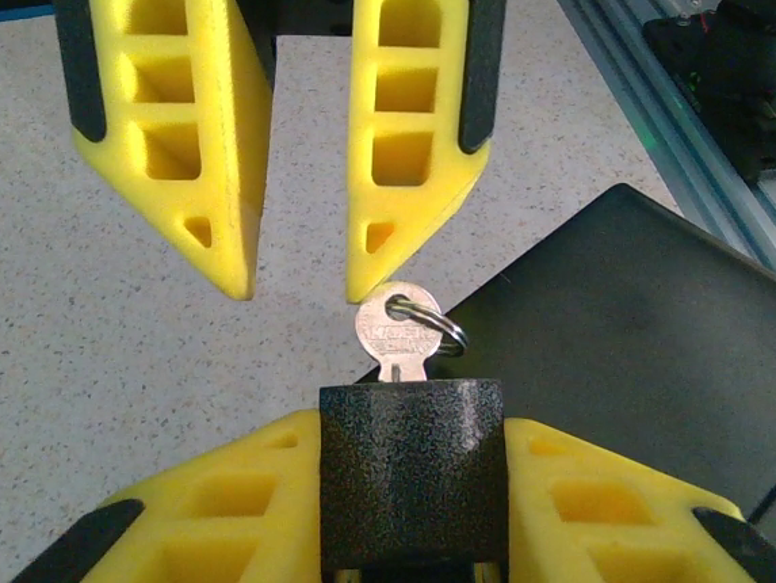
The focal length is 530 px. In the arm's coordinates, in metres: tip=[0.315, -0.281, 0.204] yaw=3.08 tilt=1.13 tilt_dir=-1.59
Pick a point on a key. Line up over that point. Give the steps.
Key: at (397, 328)
Where the gripper would land: (414, 450)
Gap right in the image ≈ -0.002 m
Gap up in the image ≈ 0.020 m
Image right, in the arm's axes = (cos(yaw), sin(yaw)) = (cos(3.08), sin(3.08)) = (-0.998, 0.062)
Image up, in the arm's axes = (-sin(yaw), cos(yaw)) = (-0.062, -0.998)
Move = gap right × image right + gap up × image up = -0.002 × (-0.998, 0.062) + 0.020 × (-0.062, -0.998) = (0.001, -0.020) m
Goal = tip + move = (0.315, -0.281) + (0.001, -0.020) = (0.316, -0.301) m
Length of the move = √(0.001² + (-0.020)²) = 0.02002 m
Lined up already (within 0.02 m)? 0.02002 ≥ 0.02, so no
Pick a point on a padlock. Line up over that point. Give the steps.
Padlock: at (411, 468)
Where the gripper would land: (414, 450)
Gap right in the image ≈ 0.000 m
Gap up in the image ≈ -0.006 m
Image right, in the arm's axes = (cos(yaw), sin(yaw)) = (cos(3.08), sin(3.08)) = (-0.998, 0.062)
Image up, in the arm's axes = (-sin(yaw), cos(yaw)) = (-0.062, -0.998)
Move = gap right × image right + gap up × image up = 0.000 × (-0.998, 0.062) + (-0.006) × (-0.062, -0.998) = (0.000, 0.006) m
Goal = tip + move = (0.315, -0.281) + (0.000, 0.006) = (0.315, -0.275) m
Length of the move = √(0.000² + 0.006²) = 0.006 m
Lined up already (within 0.02 m)? 0.006 < 0.02, so yes
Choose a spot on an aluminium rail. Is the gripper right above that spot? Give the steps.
Aluminium rail: at (707, 182)
Where the gripper would land: (414, 450)
Gap right in the image ≈ 0.198 m
Gap up in the image ≈ 0.252 m
Image right, in the arm's axes = (cos(yaw), sin(yaw)) = (cos(3.08), sin(3.08)) = (-0.998, 0.062)
Image up, in the arm's axes = (-sin(yaw), cos(yaw)) = (-0.062, -0.998)
Move = gap right × image right + gap up × image up = 0.198 × (-0.998, 0.062) + 0.252 × (-0.062, -0.998) = (-0.213, -0.239) m
Goal = tip + move = (0.315, -0.281) + (-0.213, -0.239) = (0.102, -0.520) m
Length of the move = √((-0.213)² + (-0.239)²) = 0.320 m
Lined up (within 0.02 m)? 0.320 ≥ 0.02, so no
